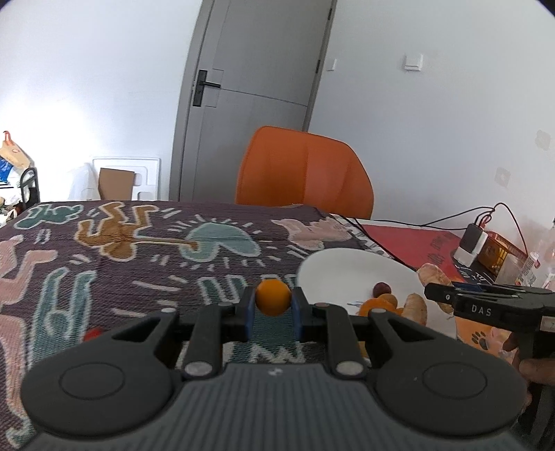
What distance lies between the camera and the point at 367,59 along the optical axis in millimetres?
1090

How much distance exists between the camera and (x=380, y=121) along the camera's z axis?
42.47 inches

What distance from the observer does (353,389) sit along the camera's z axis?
0.050 m

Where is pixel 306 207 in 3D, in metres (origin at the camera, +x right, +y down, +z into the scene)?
(0.072, -0.056, 0.578)

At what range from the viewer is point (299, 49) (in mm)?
1389

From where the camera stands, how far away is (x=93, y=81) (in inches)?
41.47

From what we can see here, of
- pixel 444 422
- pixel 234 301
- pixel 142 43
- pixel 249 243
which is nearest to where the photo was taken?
pixel 444 422

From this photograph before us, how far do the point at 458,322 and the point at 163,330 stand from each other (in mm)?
410

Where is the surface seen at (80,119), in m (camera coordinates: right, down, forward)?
(-1.187, -0.685, 1.128)

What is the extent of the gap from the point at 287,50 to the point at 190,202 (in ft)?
4.778

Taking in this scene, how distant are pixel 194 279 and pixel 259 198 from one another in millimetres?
457

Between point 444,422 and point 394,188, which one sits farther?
point 394,188

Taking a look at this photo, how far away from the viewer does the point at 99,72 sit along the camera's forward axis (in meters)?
1.041

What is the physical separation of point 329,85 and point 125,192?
144.5 centimetres

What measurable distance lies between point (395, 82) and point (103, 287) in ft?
4.179

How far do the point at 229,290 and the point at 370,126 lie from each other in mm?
1172

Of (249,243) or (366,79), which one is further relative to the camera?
(366,79)

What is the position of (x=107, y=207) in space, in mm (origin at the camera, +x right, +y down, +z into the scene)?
(-288, -42, 377)

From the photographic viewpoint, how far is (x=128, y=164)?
1369 mm

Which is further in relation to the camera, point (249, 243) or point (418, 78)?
point (418, 78)

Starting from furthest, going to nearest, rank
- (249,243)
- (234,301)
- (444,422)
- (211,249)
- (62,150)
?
1. (62,150)
2. (249,243)
3. (211,249)
4. (234,301)
5. (444,422)

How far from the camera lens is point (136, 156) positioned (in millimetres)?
1385

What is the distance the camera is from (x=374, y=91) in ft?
3.540
